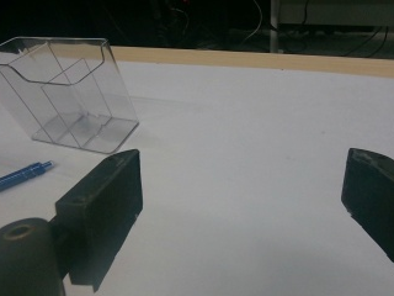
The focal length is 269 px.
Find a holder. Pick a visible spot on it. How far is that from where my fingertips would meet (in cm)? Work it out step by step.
Where the fingertips would meet: at (238, 163), depth ~ 11.2 cm
Holder: at (62, 93), depth ~ 23.4 cm
Forward = object depth - fingertip depth = 23.4 - 11.2 = 12.2 cm
Right of the fingertips ~ -14.5 cm
Down from the fingertips ~ -5.4 cm
Straight-line distance = sqrt(forward**2 + right**2 + down**2) = sqrt(12.2**2 + (-14.5)**2 + (-5.4)**2) = 19.7 cm
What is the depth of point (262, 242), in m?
0.197
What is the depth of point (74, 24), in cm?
143.4
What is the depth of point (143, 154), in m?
0.282
